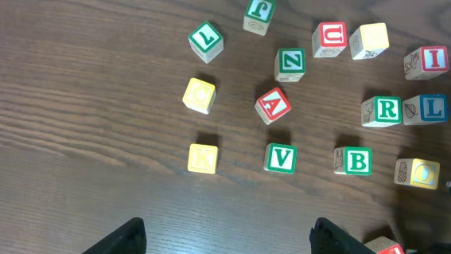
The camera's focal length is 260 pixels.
What is the remaining forward travel for the fingers to reach the yellow cube at pixel (200,94) (centimeters)? Number only.
21.3

How far are the pincers' tips from the yellow block at pixel (202,164) (centimeters)? Number only.
19.0

Along the line the hand is pointing, how far ahead of the fingertips does the small wooden cube at pixel (370,37) lie (centimeters)? Number only.
24.6

Along the gripper's pointing direction, would the red-lettered cube at pixel (273,106) lie beyond a 13 cm advance? True or false?
true

Hey, is the hand aimed at the yellow cube at pixel (200,94) to within about 5 cm? True or false?
true

